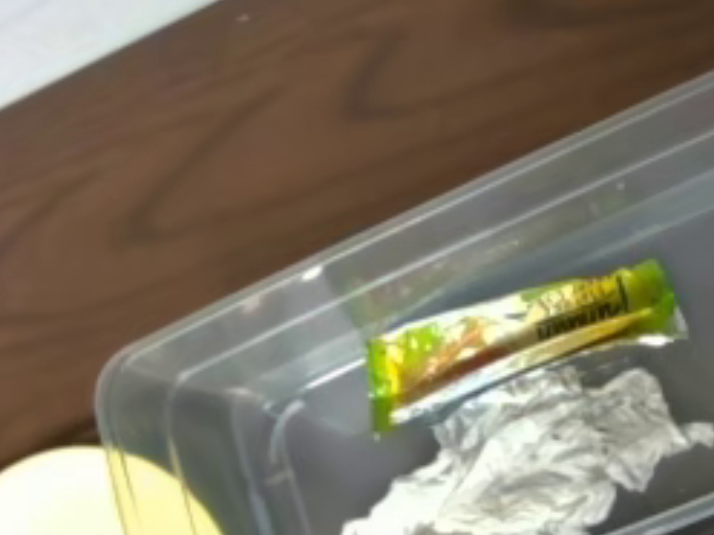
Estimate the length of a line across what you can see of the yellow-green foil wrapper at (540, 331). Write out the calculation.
True size ~ 13.5 cm
Edge pixels: (368, 386), (673, 290)
Size in the image = sqrt((673 - 368)**2 + (386 - 290)**2) = 320 px
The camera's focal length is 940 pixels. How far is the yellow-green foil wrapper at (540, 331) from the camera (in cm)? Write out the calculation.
Distance from the camera = focal length * true size / size in the image = 940 * 13.5 / 320 = 39.7 cm
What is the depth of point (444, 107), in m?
0.450
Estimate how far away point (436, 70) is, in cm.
45.5
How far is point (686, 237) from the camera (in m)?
0.400
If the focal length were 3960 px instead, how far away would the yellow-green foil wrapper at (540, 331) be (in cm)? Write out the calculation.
Distance from the camera = focal length * true size / size in the image = 3960 * 13.5 / 320 = 167.1 cm
